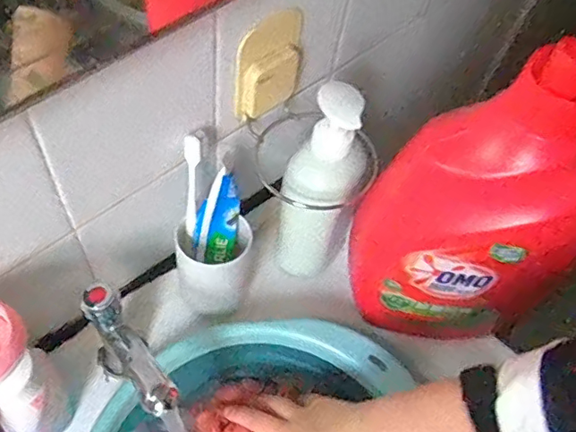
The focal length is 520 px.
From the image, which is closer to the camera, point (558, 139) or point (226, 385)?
point (558, 139)

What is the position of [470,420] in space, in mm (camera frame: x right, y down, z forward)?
(117, 134, 353)

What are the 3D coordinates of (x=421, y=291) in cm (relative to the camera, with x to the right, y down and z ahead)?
(11.3, 6.6, 47.0)

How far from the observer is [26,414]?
1.254 feet

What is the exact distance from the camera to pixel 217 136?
18.69 inches

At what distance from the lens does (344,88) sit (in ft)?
1.443

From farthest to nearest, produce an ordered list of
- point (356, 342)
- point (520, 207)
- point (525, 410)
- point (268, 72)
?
point (356, 342), point (268, 72), point (520, 207), point (525, 410)

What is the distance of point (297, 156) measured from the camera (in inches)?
18.63

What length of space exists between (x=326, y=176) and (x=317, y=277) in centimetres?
14.3

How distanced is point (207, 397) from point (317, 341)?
0.127m

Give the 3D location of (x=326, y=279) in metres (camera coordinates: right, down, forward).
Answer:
(0.039, 0.069, 0.571)

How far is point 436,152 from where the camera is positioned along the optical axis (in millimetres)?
389

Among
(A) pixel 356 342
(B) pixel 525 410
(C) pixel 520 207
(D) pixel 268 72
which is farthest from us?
(A) pixel 356 342

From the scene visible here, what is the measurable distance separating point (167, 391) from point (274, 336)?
5.61 inches

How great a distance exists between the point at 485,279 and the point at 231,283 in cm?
21.2

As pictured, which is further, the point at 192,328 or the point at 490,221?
the point at 192,328

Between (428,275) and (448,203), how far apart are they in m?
0.076

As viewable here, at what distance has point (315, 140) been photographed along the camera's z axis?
464 millimetres

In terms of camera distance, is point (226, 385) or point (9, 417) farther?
point (226, 385)

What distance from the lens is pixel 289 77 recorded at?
1.561 feet

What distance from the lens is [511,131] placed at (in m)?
0.352

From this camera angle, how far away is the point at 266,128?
51.3 centimetres

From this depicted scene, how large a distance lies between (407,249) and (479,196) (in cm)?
7.5
